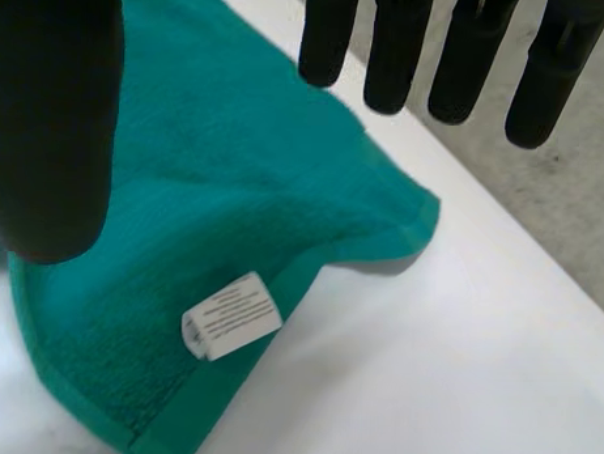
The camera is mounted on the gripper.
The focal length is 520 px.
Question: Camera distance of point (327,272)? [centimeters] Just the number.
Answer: 29.8

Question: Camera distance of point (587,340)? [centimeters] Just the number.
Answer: 43.7

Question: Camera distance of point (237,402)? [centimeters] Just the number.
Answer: 21.8

